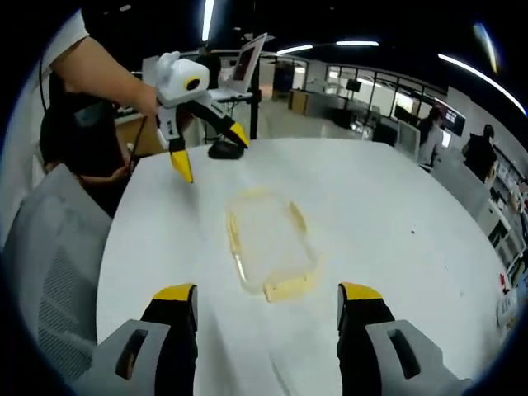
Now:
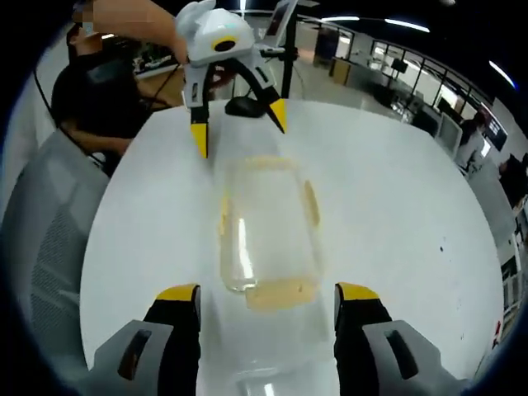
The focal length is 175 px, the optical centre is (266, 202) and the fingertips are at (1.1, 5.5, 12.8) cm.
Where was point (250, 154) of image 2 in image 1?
[237, 189]
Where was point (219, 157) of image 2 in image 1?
[213, 194]
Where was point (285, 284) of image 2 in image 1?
[294, 276]
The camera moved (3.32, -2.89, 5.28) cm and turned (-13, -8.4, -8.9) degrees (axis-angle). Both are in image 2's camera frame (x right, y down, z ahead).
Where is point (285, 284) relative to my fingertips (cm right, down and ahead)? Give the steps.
In image 1: (294, 276)
Lens distortion: small
Corrected for the turn = (294, 276) rotated by (13, 8.4, 8.9) degrees = (310, 239)
Disparity in y = 239 - 284 = -45 px
Pixels from centre = 239 - 202 = 37 px
Depth = (focal length * move down - pixels from centre * move ahead) / disparity = (175 * (-2.89) - 37 * 5.28) / (-45) = (-505.75 - 195.36) / (-45) = -701.11 / (-45) = 15.6 cm
Right of the camera: about 1.8 cm
Down from the camera: about 7.9 cm
Offset = (right, down, depth) - fingertips = (1.8, 7.9, 15.6) - (1.1, 5.5, 12.8) = (0.7, 2.4, 2.8) cm
Between the fingers? no
